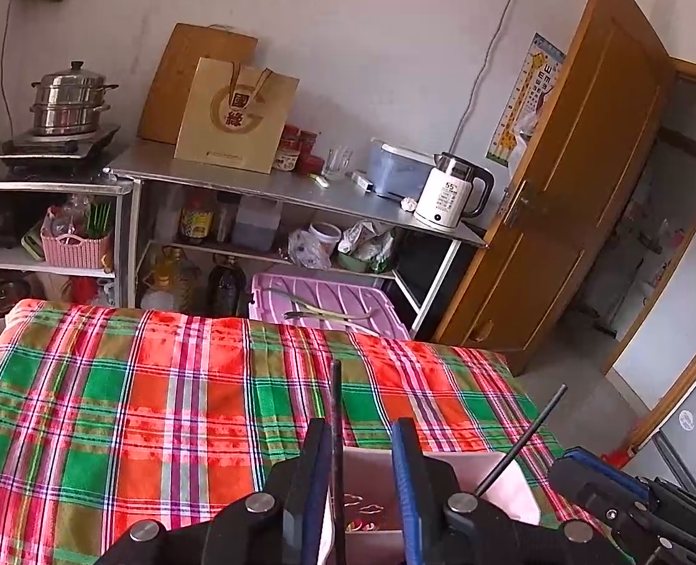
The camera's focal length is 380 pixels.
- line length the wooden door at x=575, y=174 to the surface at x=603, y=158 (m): 0.20
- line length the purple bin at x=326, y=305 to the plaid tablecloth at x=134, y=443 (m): 1.07
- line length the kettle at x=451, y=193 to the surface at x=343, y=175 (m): 0.45
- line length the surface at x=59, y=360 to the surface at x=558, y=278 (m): 1.82
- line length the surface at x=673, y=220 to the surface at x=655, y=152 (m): 0.67
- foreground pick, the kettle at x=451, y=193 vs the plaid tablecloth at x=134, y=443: plaid tablecloth
